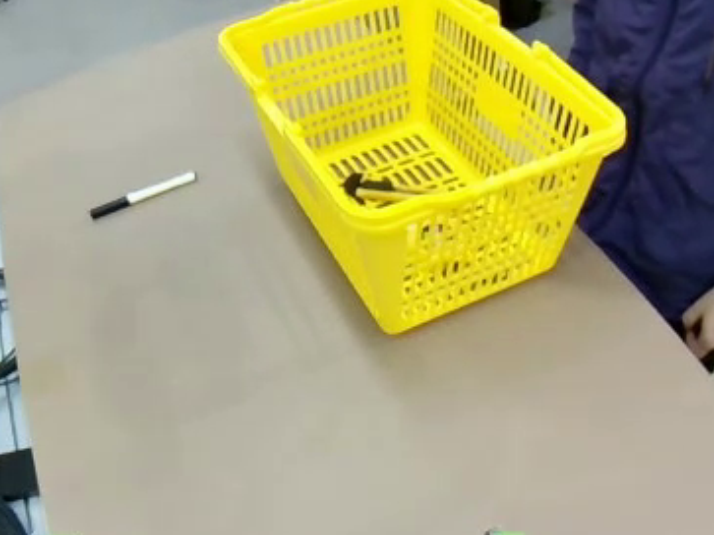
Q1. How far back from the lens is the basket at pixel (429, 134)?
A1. 84.7 centimetres

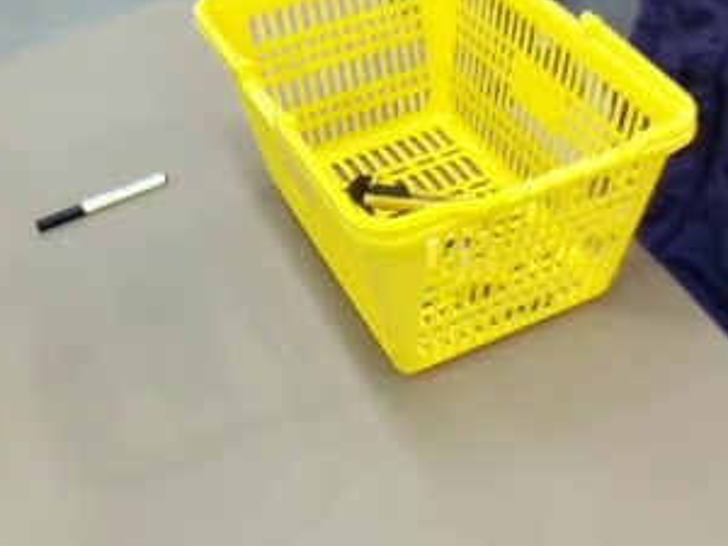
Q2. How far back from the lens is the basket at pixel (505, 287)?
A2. 61.2 centimetres

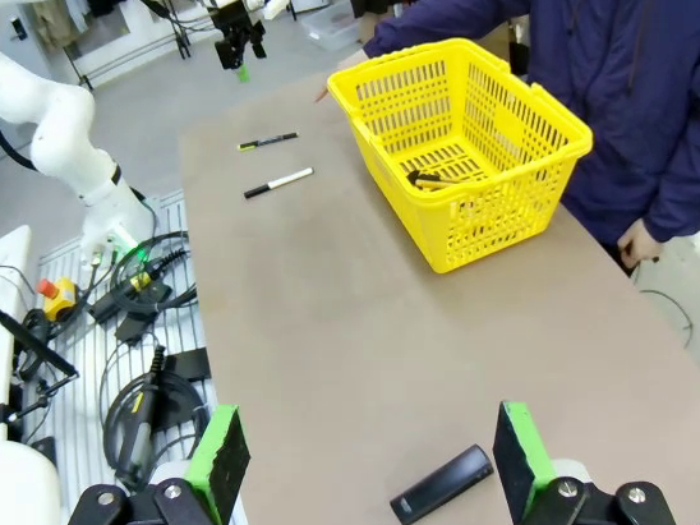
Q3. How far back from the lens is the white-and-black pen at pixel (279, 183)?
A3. 84.8 centimetres

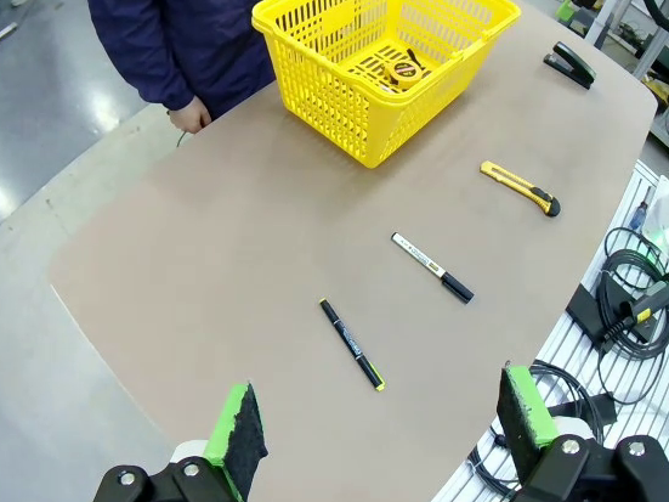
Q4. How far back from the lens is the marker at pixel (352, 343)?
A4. 52.7 centimetres

